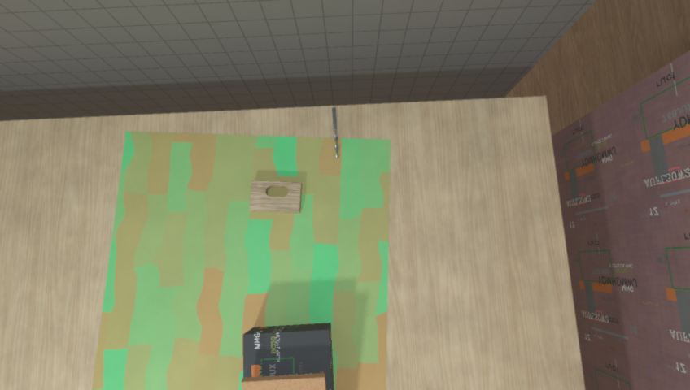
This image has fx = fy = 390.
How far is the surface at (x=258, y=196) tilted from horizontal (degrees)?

0°

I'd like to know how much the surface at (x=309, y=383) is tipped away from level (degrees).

19°

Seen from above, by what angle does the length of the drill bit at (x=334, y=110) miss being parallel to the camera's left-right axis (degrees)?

86°

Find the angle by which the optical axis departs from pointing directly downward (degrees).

9°

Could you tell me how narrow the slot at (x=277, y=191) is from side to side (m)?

0.016 m

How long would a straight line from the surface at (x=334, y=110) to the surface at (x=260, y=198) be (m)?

0.165 m

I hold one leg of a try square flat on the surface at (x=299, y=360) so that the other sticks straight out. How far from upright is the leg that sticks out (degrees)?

0°

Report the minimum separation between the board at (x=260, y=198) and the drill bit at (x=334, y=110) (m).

0.060 m

